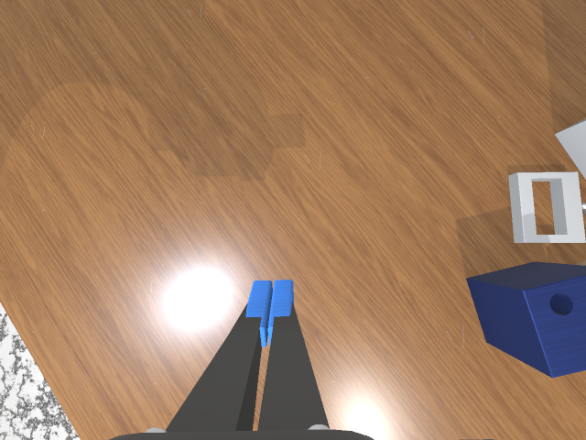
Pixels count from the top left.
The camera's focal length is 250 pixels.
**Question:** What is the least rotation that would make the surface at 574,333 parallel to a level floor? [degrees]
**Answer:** roughly 0 deg

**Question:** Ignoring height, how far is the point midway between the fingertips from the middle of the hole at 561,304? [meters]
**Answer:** roughly 0.18 m

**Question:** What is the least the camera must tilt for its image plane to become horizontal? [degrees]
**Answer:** roughly 6 deg

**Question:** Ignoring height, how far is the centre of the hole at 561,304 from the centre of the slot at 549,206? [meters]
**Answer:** roughly 0.08 m

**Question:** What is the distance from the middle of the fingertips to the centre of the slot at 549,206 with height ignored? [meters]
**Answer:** roughly 0.23 m

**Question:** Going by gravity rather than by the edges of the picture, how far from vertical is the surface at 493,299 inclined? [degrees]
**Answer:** roughly 0 deg

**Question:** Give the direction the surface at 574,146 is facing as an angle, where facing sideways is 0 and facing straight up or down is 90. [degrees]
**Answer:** roughly 0 deg

